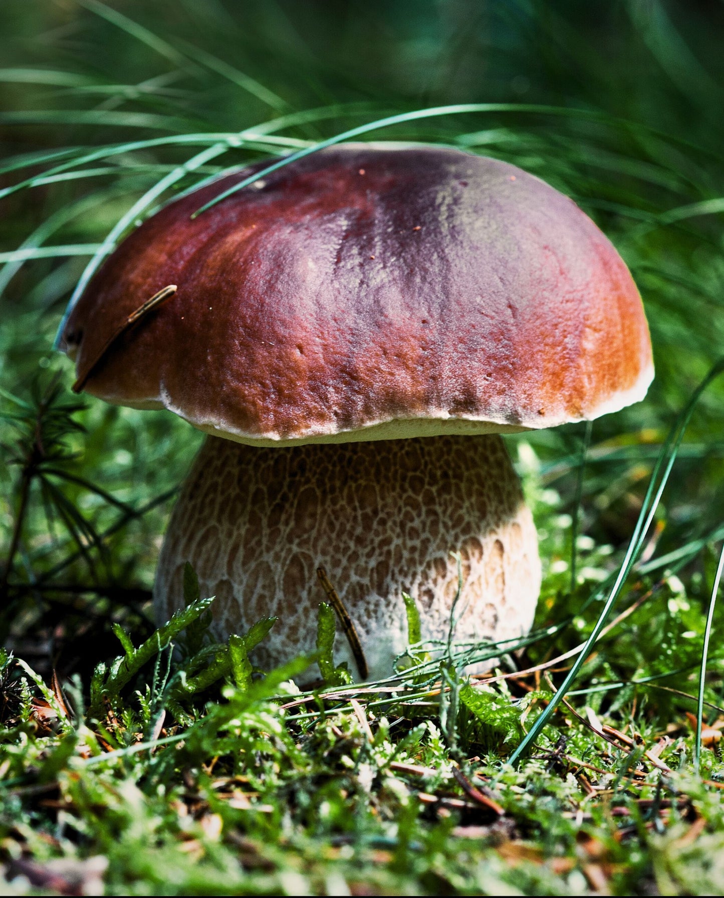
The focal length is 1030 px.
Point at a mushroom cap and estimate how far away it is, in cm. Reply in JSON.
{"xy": [368, 305], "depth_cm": 16.8}
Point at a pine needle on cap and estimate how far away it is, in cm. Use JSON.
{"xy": [123, 329], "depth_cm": 18.3}
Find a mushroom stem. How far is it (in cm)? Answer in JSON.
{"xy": [355, 540], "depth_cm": 19.4}
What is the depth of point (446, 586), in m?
0.20
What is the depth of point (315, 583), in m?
0.19
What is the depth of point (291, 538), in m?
0.19
